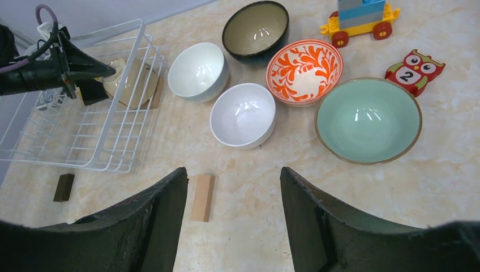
distance, fingertips to the wooden block at pixel [204, 192] ... 267 millimetres
lateral gap from the jaws to the pale-green bowl at pixel [369, 113] ... right by 183 millimetres
the orange-patterned bowl at pixel [305, 66] left-right relation to gripper ... right
claw tip to the dark bowl at pixel [255, 33] distance ... 389 millimetres
the pale-green bowl at pixel [369, 113] camera distance ... 337 millimetres
forward gap from the fingertips along the approach axis to the toy vehicle ... 309 millimetres
L/R of the toy vehicle w.r.t. gripper ... right
